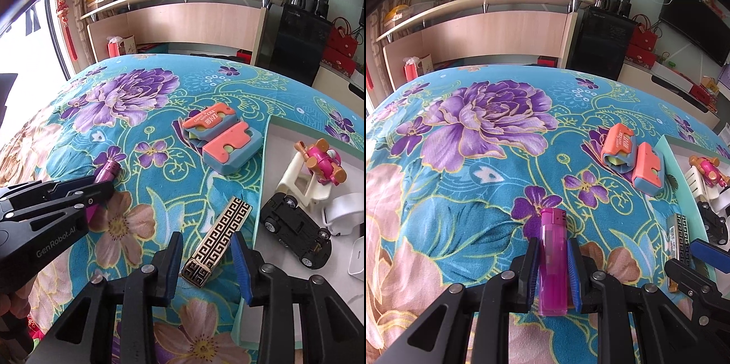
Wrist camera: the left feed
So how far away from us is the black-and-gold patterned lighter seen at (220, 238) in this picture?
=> 12.9 cm
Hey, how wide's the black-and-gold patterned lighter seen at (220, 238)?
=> 1.9 cm
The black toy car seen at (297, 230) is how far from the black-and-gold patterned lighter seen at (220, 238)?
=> 6.2 cm
